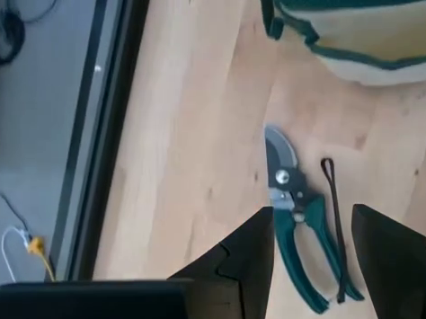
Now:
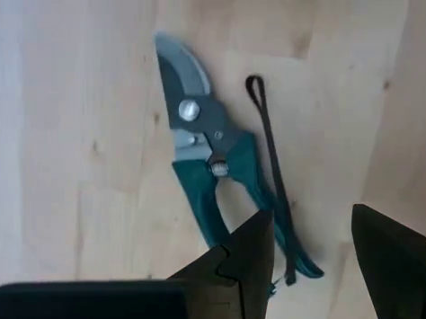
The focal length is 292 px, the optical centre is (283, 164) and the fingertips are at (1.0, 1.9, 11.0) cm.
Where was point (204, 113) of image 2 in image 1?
[291, 179]
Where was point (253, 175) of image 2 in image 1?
[320, 223]
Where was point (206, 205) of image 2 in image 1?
[288, 242]
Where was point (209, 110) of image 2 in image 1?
[295, 177]
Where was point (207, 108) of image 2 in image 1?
[293, 175]
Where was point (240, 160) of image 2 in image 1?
[312, 212]
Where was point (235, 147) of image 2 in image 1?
[310, 203]
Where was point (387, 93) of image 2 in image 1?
[417, 177]
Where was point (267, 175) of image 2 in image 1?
[331, 225]
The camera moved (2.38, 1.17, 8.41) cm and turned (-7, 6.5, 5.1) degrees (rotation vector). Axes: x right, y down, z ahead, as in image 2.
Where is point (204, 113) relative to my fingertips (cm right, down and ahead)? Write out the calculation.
In image 1: (291, 179)
Lens distortion: small
Without the rotation = (291, 179) rotated by (7, -6.5, -5.1) degrees = (258, 144)
Disparity in x = 258 - 204 = 54 px
Pixels from centre = 258 - 283 = -25 px
Depth = (focal length * move right - pixels from centre * move ahead) / disparity = (292 * 2.38 - (-25) * 8.41) / 54 = (694.96 - (-210.25)) / 54 = 905.21 / 54 = 16.8 cm
Right of the camera = (x - centre x) * depth / focal length = (204 - 283) * 16.8 / 292 = -4.5 cm
Down from the camera = (y - centre y) * depth / focal length = (113 - 164) * 16.8 / 292 = -2.9 cm
From the fingertips = (right, down, depth) - fingertips = (-4.5, -2.9, 16.8) - (1.0, 1.9, 11.0) = (-5.5, -4.8, 5.8) cm
Between the fingers? no
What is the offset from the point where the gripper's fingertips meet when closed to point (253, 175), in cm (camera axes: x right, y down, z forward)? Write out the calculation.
In image 1: (320, 223)
Lens distortion: small
Without the rotation = (320, 223) rotated by (7, -6.5, -5.1) degrees = (290, 184)
Disparity in x = 290 - 253 = 37 px
Pixels from centre = 290 - 283 = 7 px
Depth = (focal length * move right - pixels from centre * move ahead) / disparity = (292 * 2.38 - 7 * 8.41) / 37 = (694.96 - 58.87) / 37 = 636.09 / 37 = 17.2 cm
Right of the camera = (x - centre x) * depth / focal length = (253 - 283) * 17.2 / 292 = -1.8 cm
Down from the camera = (y - centre y) * depth / focal length = (175 - 164) * 17.2 / 292 = 0.6 cm
From the fingertips = (right, down, depth) - fingertips = (-1.8, 0.6, 17.2) - (1.0, 1.9, 11.0) = (-2.8, -1.3, 6.2) cm
Between the fingers? no
